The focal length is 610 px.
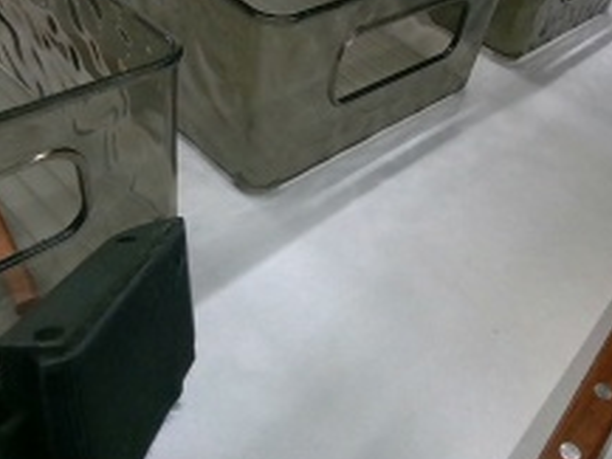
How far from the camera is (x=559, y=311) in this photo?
22.0cm

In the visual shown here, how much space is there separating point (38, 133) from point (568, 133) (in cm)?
25.2

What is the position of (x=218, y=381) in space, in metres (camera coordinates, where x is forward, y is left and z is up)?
(0.186, 0.025, -0.045)

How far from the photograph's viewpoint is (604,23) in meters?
0.402

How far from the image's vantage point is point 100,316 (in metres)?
0.073

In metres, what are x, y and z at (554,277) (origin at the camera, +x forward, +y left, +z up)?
(0.232, -0.097, -0.019)

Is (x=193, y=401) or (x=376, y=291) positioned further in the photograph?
(x=376, y=291)

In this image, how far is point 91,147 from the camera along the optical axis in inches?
6.41

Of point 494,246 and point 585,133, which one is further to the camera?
point 585,133

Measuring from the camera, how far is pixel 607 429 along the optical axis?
0.174 metres

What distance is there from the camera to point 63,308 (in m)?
0.075

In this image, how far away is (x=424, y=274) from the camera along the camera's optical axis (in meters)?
0.224

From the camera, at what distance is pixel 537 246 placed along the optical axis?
0.794 ft

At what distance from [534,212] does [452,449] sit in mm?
120

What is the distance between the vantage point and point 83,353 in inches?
2.68

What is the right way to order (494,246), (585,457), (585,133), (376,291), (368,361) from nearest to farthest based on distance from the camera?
(585,457) → (368,361) → (376,291) → (494,246) → (585,133)

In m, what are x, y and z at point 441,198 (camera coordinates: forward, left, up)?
(0.255, -0.058, 0.013)

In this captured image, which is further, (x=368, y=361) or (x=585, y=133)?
(x=585, y=133)

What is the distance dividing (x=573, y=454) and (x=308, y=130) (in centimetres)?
14.3

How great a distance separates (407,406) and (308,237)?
7.3cm

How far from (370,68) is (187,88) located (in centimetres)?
11.0

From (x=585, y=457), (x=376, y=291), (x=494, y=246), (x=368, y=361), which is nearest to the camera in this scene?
(x=585, y=457)

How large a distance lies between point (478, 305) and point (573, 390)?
4.3 cm
